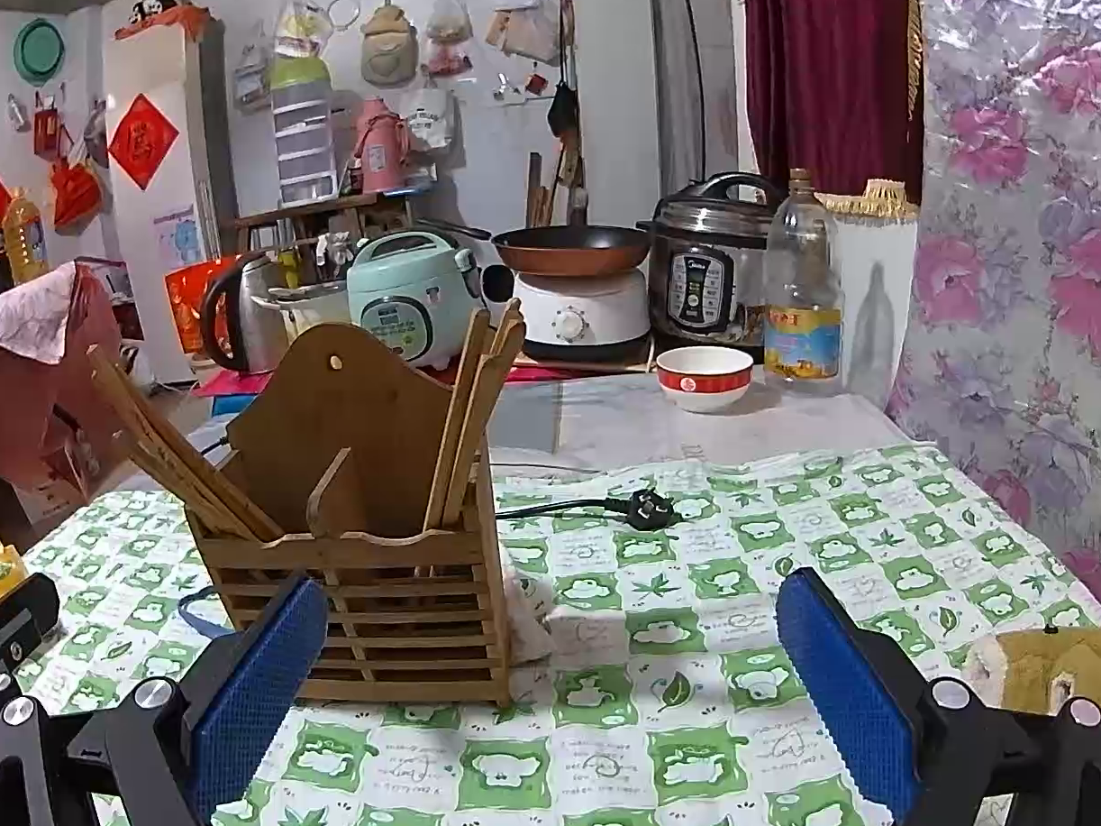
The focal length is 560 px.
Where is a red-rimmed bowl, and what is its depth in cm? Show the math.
Location: (698, 377)
Endpoints: (658, 381), (750, 377)
Size in the image = √((750 − 658)² + (381 − 377)²) = 92 px
True size ≈ 11.0 cm
Depth = focal length × true size / size in the image = 560 × 11.0 / 92 = 67.0 cm
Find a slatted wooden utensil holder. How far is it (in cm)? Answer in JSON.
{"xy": [418, 605], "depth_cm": 24.4}
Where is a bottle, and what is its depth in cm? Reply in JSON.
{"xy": [799, 271], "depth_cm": 65.6}
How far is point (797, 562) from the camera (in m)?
0.356
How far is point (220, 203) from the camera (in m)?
2.034
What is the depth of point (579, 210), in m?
2.152
